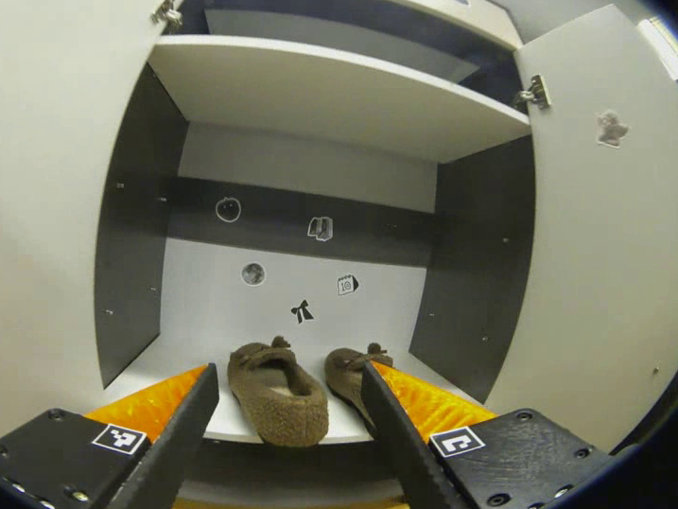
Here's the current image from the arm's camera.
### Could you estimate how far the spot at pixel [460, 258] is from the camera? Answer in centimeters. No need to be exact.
49

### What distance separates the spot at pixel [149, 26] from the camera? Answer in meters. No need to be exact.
0.16

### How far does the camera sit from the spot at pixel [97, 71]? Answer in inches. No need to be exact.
5

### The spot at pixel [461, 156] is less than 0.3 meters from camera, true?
No.

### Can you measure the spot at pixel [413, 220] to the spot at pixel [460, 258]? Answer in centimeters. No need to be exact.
14

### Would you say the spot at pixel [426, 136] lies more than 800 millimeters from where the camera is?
No.

